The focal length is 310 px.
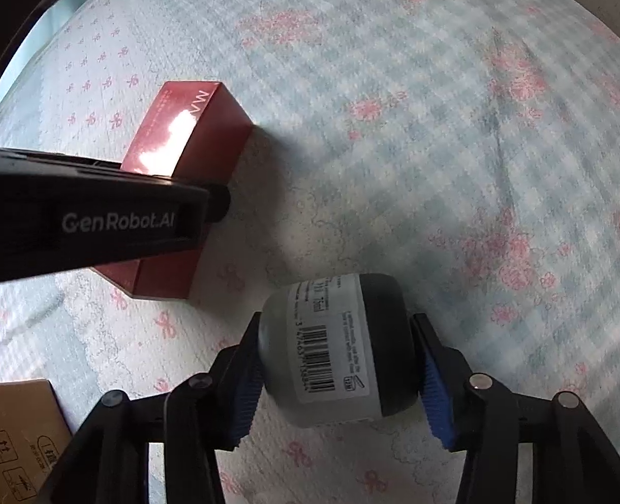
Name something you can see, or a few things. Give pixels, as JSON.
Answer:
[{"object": "open cardboard box", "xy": [23, 444]}]

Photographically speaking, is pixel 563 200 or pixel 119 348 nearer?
pixel 563 200

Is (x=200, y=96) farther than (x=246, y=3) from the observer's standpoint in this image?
No

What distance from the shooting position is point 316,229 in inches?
5.66

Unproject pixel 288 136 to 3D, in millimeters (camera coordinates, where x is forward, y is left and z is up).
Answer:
(154, 12, 60)

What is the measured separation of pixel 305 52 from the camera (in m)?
0.161

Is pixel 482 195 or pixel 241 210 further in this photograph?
pixel 241 210

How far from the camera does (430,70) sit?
142 mm

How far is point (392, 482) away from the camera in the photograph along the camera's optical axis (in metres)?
0.117

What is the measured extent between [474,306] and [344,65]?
0.145m

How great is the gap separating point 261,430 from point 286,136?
5.87 inches

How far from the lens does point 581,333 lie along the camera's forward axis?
0.105m

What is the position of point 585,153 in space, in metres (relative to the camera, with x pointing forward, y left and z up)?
(0.115, -0.150, 0.054)

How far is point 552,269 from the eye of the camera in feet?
0.377

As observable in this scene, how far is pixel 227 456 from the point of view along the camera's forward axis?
0.135 m

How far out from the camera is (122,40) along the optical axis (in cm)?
21.1

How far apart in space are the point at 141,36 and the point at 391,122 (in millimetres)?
246

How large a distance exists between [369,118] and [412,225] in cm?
6.0
